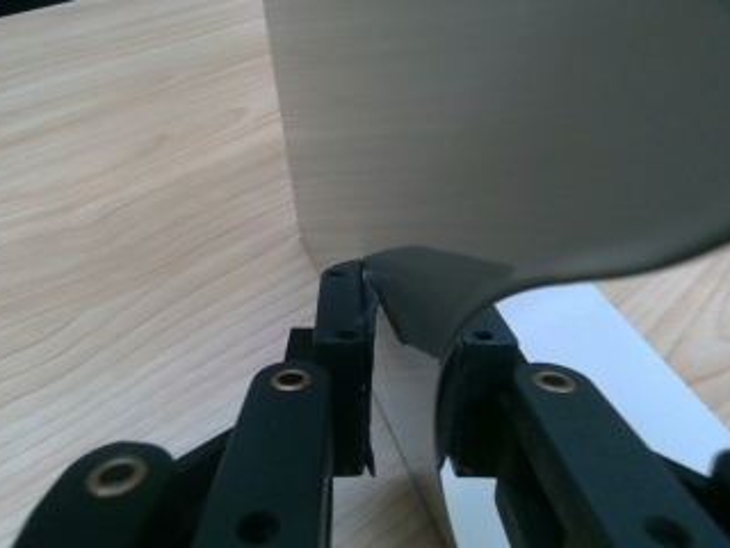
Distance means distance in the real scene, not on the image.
- direct distance the point at [587, 341]–the point at [534, 453]: 10cm
- nearer of the point at [112, 236] and the point at [534, 453]: the point at [534, 453]
- lens-to-point at [28, 129] distance: 25cm
